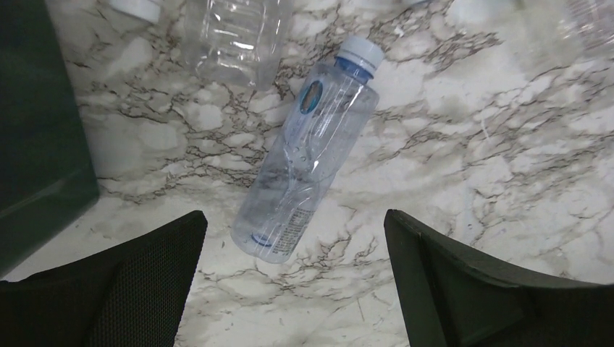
Camera-to-pixel 369,196 range? No need to be exact.
Answer: That's 29 cm.
Camera-to-pixel 484,293 range? No need to be exact.
Answer: That's 7 cm.
Camera-to-pixel 386,96 range? No need to be exact.
Answer: That's 27 cm.
